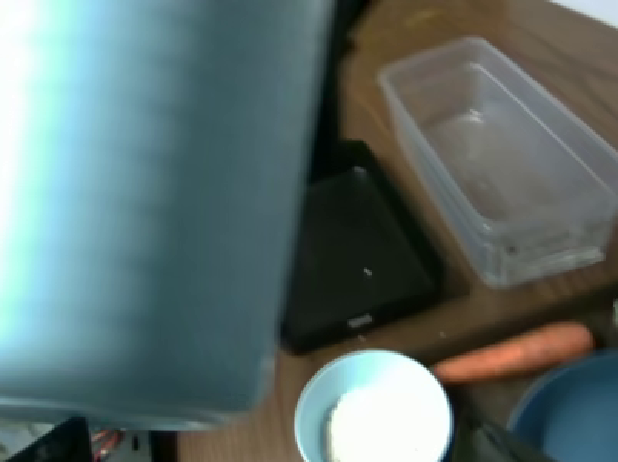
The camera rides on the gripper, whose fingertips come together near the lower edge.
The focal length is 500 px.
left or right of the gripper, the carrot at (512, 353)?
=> right
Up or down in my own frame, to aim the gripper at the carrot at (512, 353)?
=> down
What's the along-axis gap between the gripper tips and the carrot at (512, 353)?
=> 27.4 centimeters
